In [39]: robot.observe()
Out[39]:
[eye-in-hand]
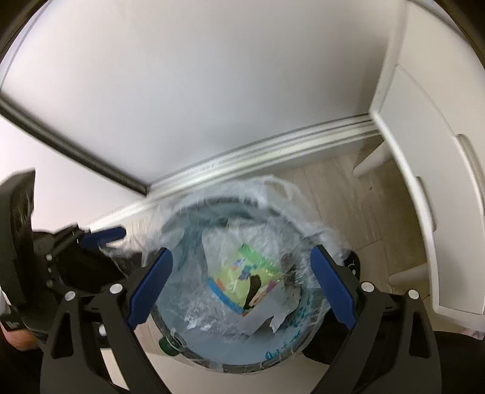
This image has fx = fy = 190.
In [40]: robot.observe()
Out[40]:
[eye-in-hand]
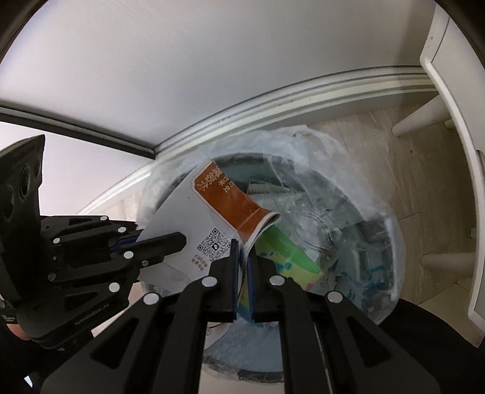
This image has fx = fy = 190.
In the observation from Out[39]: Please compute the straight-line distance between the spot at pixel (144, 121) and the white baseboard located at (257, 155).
0.312 metres
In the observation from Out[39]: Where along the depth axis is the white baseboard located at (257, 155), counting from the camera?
0.511 metres
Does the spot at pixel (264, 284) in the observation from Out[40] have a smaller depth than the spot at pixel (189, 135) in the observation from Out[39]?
yes
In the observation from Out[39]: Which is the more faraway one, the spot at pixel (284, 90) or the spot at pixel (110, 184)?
the spot at pixel (110, 184)
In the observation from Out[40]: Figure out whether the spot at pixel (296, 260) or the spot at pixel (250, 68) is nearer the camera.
the spot at pixel (296, 260)
